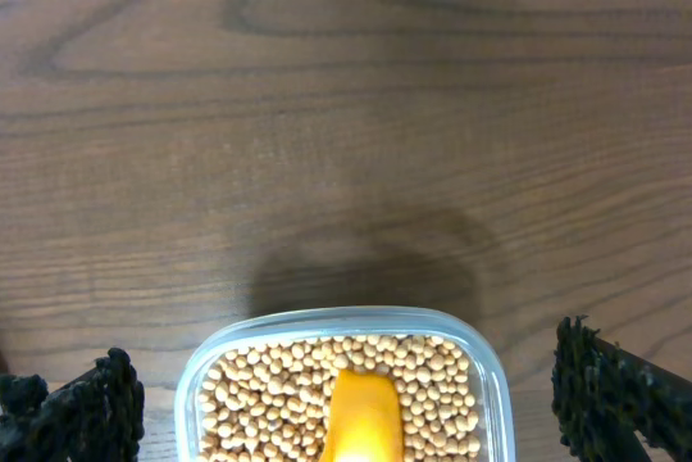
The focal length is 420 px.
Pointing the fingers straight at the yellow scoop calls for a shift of 1.5 cm to the right and 9.2 cm down.
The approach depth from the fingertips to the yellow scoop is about 5.7 cm.
